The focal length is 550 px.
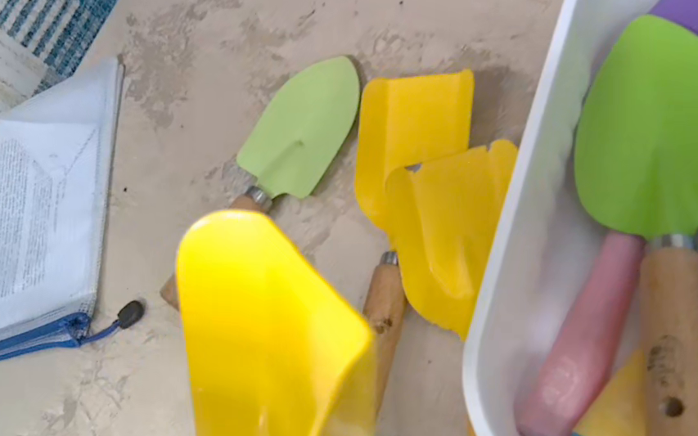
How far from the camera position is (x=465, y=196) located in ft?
0.951

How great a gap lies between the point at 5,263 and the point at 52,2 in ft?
0.834

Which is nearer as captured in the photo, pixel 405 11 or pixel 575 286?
pixel 575 286

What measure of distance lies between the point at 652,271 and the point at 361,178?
0.535 feet

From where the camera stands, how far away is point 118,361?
379 millimetres

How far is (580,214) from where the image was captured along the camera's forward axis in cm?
27.5

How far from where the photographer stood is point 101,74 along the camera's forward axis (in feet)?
1.641

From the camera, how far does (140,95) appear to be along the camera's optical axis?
0.477 meters

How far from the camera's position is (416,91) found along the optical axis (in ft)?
1.089

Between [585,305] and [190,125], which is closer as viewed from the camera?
[585,305]

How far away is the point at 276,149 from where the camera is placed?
378 millimetres

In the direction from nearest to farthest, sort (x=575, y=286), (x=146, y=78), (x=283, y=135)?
(x=575, y=286), (x=283, y=135), (x=146, y=78)

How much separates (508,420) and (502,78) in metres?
0.189

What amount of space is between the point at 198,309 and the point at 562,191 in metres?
0.200

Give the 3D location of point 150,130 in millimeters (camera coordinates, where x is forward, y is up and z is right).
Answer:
(454, 65, -161)

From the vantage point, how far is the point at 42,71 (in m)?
0.575

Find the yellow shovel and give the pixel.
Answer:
[271,369]

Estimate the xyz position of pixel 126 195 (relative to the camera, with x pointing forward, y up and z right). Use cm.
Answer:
(43.8, 1.5, -17.7)
